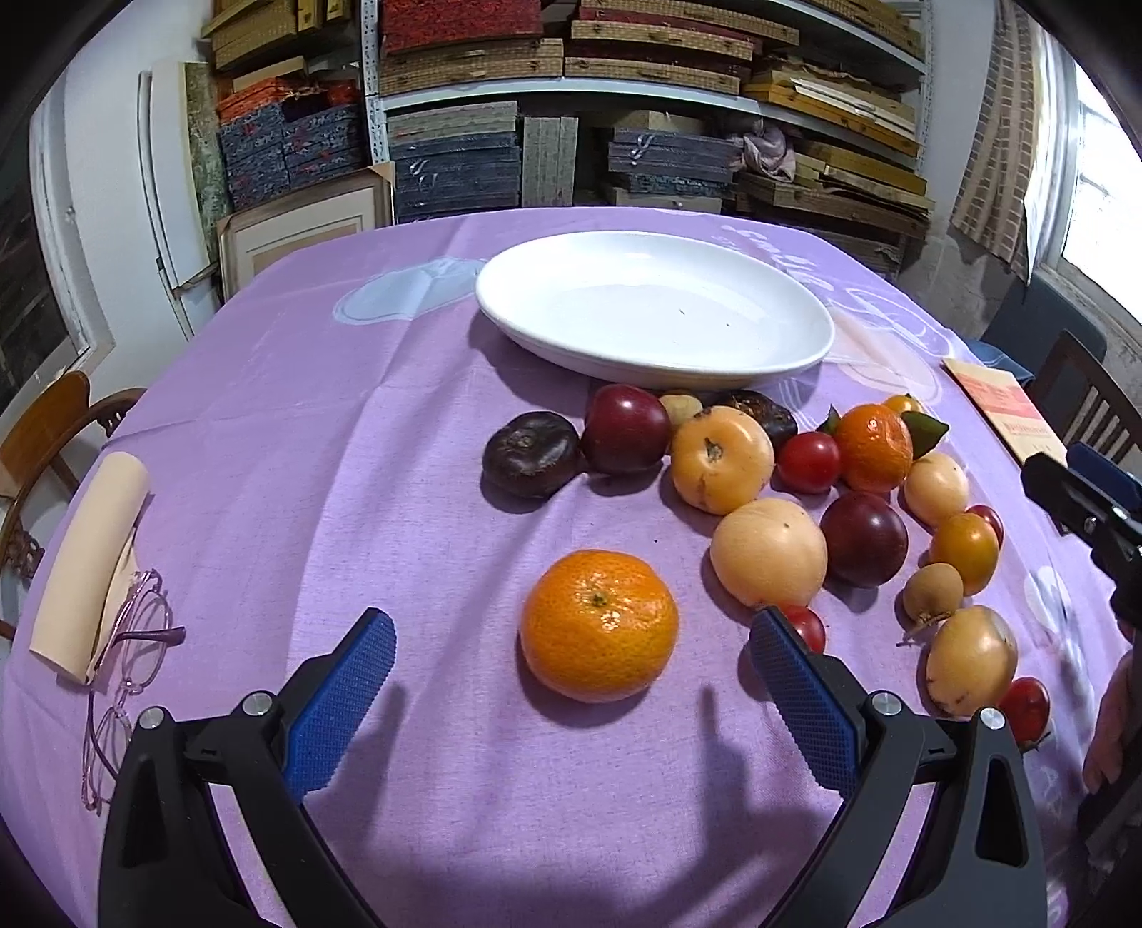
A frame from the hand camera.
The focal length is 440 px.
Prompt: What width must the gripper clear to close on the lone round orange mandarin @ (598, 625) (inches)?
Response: 1.8 in

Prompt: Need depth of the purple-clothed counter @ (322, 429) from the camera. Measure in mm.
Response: 228 mm

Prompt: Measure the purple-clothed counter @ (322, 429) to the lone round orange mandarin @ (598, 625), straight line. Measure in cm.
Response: 20.6 cm

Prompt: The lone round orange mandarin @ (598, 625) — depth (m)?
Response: 0.113 m

